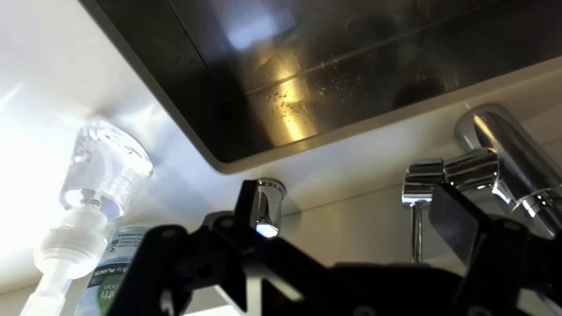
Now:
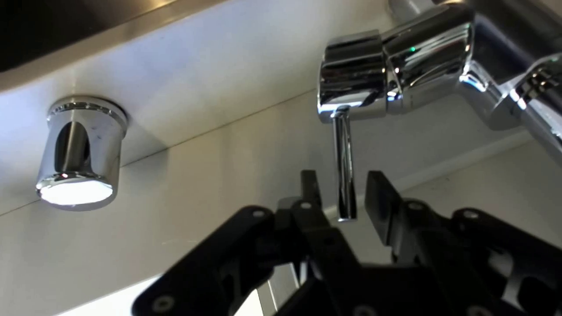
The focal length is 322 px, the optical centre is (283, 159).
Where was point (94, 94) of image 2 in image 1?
[270, 177]
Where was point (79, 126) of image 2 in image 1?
[263, 194]
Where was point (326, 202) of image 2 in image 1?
[405, 260]
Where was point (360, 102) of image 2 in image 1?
[429, 199]
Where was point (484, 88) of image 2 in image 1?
[507, 201]
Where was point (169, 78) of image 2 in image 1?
[313, 172]
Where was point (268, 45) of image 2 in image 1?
[373, 157]
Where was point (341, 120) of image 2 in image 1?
[416, 208]
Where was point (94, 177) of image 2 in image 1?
[271, 223]
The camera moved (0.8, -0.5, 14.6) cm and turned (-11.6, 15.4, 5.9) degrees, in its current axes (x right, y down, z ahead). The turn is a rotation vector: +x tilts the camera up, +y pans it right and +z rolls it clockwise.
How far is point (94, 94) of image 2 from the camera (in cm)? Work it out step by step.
Same point in image 1: (270, 177)
Lens distortion: small
Corrected for the turn = (270, 177) rotated by (11.6, -15.4, -5.9) degrees = (178, 116)
Shift in x = 178 - 94 = 84 px
Pixels from centre = 178 - 283 = -105 px
Depth = (focal length × move right - pixels from centre × move ahead) / shift = (322 × 0.8 - (-105) × 14.6) / 84 = (257.6 - (-1533)) / 84 = 1790.6 / 84 = 21.3 cm
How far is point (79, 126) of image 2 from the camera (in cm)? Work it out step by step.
Same point in image 1: (263, 194)
Lens distortion: small
Corrected for the turn = (263, 194) rotated by (11.6, -15.4, -5.9) degrees = (173, 135)
Shift in x = 173 - 79 = 94 px
Pixels from centre = 173 - 283 = -110 px
Depth = (focal length × move right - pixels from centre × move ahead) / shift = (322 × 0.8 - (-110) × 14.6) / 94 = (257.6 - (-1606)) / 94 = 1863.6 / 94 = 19.8 cm
